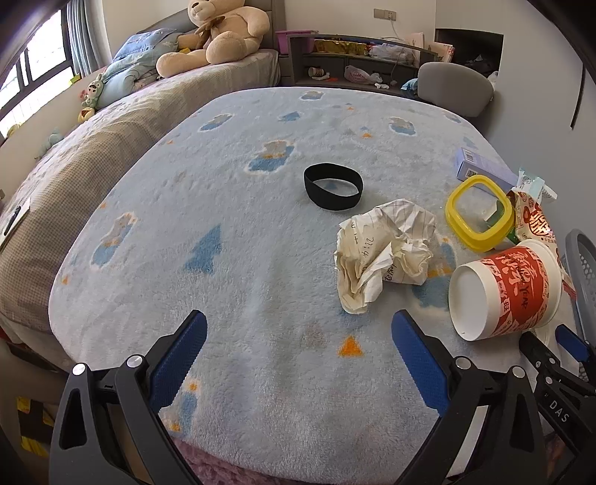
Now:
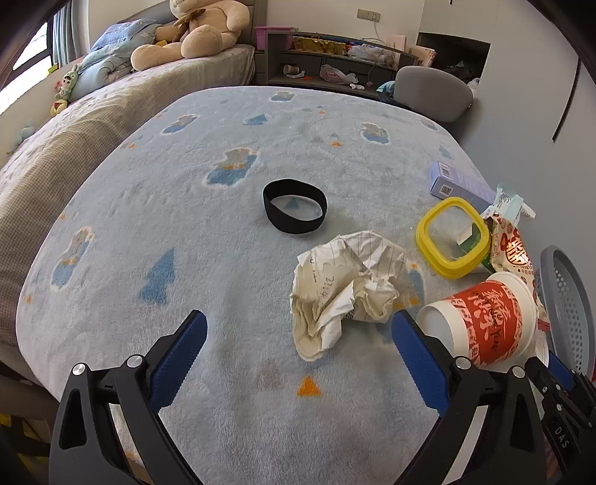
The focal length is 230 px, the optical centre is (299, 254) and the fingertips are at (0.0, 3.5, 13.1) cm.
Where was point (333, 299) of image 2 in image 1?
[373, 259]
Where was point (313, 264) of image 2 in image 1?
[354, 228]
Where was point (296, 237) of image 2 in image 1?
[336, 213]
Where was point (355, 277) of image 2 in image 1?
[392, 239]
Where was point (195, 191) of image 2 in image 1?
[238, 178]
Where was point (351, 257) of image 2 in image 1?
[388, 224]
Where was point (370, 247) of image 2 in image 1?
[405, 213]
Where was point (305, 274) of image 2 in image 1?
[347, 236]
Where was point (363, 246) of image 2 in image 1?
[398, 213]
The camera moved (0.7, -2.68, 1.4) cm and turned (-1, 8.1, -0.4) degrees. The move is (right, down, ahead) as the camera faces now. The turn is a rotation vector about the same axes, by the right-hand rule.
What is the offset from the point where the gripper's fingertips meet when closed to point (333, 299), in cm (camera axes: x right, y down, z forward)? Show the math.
Match in image 1: (373, 259)
Lens distortion: small
Without the rotation = (373, 259) rotated by (1, -8.1, 0.4) degrees = (338, 255)
Parallax in y = 255 - 299 = -44 px
Pixels from centre = 255 - 254 = 1 px
Depth = (focal length * move down - pixels from centre * move ahead) / parallax = (230 * (-2.68) - 1 * 1.4) / (-44) = (-616.4 - 1.4) / (-44) = -617.8 / (-44) = 14.0 cm
Right of the camera = (x - centre x) * depth / focal length = (333 - 299) * 14.0 / 230 = 2.1 cm
Down from the camera = (y - centre y) * depth / focal length = (299 - 254) * 14.0 / 230 = 2.7 cm
Offset = (right, down, depth) - fingertips = (2.1, 2.7, 14.0) - (0.0, 3.5, 13.1) = (2.1, -0.8, 0.9) cm
Between the fingers? maybe
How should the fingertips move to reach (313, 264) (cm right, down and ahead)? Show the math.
Match in image 1: (354, 228)
Lens distortion: small
Without the rotation = (354, 228) rotated by (1, -8.1, 0.4) degrees = (321, 225)
Parallax in y = 225 - 264 = -39 px
Pixels from centre = 225 - 254 = -29 px
Depth = (focal length * move down - pixels from centre * move ahead) / parallax = (230 * (-2.68) - (-29) * 1.4) / (-39) = (-616.4 - (-40.6)) / (-39) = -575.8 / (-39) = 14.8 cm
Right of the camera = (x - centre x) * depth / focal length = (313 - 299) * 14.8 / 230 = 0.9 cm
Down from the camera = (y - centre y) * depth / focal length = (264 - 254) * 14.8 / 230 = 0.6 cm
Offset = (right, down, depth) - fingertips = (0.9, 0.6, 14.8) - (0.0, 3.5, 13.1) = (0.9, -2.9, 1.7) cm
Between the fingers? no
